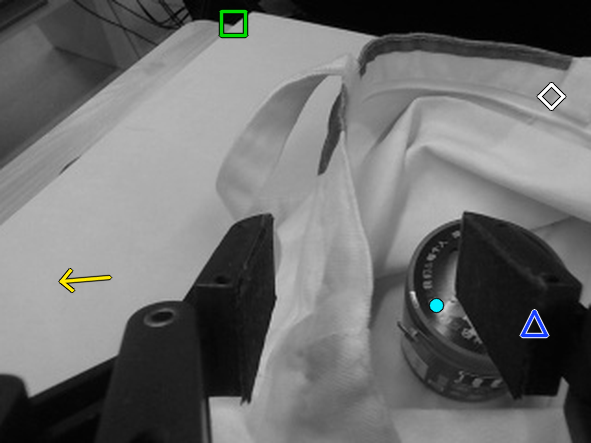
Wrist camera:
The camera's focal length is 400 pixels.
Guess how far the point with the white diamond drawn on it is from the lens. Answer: The depth at the point with the white diamond drawn on it is 8.1 inches.
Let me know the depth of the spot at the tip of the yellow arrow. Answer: Seen from the camera, the spot at the tip of the yellow arrow lies at a depth of 11.3 inches.
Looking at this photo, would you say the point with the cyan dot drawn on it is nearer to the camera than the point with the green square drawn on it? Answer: Yes
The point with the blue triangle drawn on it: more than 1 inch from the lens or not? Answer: Yes
